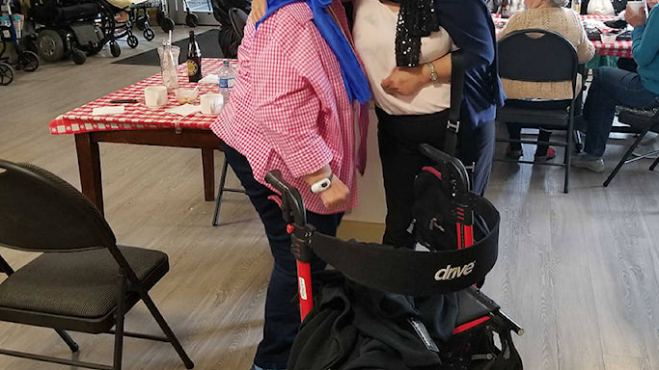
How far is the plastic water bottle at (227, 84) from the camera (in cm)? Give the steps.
Edges: (223, 59), (223, 108)
True span ≈ 19.2 cm
Span in the image = 108 − 59 = 49 px
Focal length ≈ 720 px
Depth = focal length × true span ÷ span in the image = 720 × 19.2 ÷ 49 = 282.1 cm
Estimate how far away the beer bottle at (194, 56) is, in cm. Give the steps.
Edges: (193, 31), (194, 83)
True span ≈ 21.9 cm
Span in the image = √((194 − 193)² + (83 − 31)²) = 52 px
Depth = focal length × true span ÷ span in the image = 720 × 21.9 ÷ 52 = 303.2 cm
